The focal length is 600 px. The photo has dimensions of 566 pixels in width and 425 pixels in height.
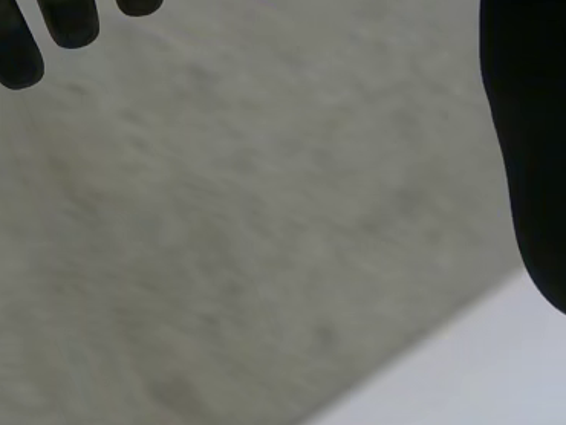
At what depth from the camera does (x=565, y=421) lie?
44.7 cm

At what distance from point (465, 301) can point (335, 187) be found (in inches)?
9.25

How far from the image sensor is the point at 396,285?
73.8 cm

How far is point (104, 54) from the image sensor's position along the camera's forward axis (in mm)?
616

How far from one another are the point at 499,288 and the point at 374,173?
23.3 cm

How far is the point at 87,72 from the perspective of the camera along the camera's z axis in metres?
0.605

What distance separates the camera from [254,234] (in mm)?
663

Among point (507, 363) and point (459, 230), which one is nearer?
point (507, 363)

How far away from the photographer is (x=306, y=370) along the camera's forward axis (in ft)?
2.187

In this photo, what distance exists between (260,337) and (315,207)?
0.163 m

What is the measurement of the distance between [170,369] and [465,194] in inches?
17.76

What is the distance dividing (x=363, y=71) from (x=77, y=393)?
0.501m

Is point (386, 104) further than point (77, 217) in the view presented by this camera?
Yes

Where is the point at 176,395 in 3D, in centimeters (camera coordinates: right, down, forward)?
(-10.7, 18.5, 59.8)

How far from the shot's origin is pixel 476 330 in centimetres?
69.6

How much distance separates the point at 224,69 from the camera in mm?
676

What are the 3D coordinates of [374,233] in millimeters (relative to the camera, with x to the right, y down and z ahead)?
(110, 25, 734)

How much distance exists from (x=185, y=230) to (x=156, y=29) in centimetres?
22.0

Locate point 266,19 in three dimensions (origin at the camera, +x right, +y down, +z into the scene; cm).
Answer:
(-1.9, -22.8, 71.0)

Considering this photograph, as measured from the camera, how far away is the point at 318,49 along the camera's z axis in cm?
73.6

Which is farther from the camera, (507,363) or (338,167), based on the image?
(338,167)
